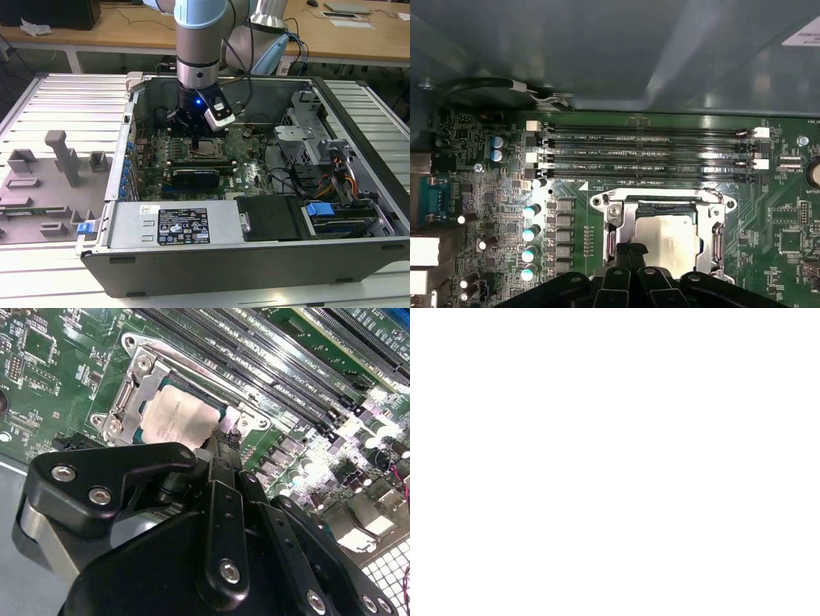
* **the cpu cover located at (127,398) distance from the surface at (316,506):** 153 mm.
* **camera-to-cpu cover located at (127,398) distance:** 154 mm.
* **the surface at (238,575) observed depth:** 63 mm.
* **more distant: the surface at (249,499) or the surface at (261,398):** The surface at (261,398).
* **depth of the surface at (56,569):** 67 mm.
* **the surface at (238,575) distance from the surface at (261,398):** 118 mm.
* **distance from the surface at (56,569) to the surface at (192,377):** 118 mm.
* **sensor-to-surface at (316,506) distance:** 188 mm.
